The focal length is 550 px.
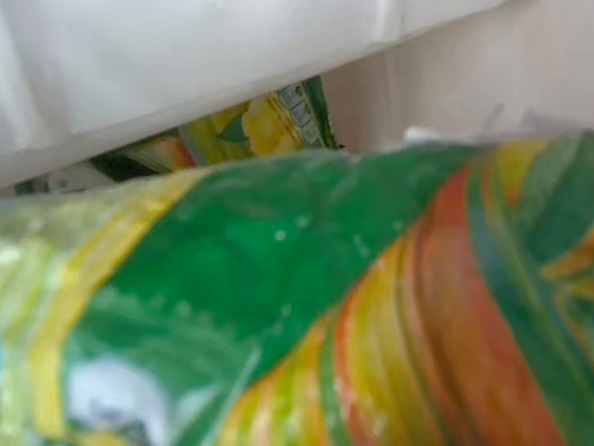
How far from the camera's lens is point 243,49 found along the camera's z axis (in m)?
0.119

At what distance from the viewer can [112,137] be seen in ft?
0.415

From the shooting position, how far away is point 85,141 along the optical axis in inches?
4.92

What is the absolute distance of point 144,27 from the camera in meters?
0.111

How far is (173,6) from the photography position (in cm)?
11.0
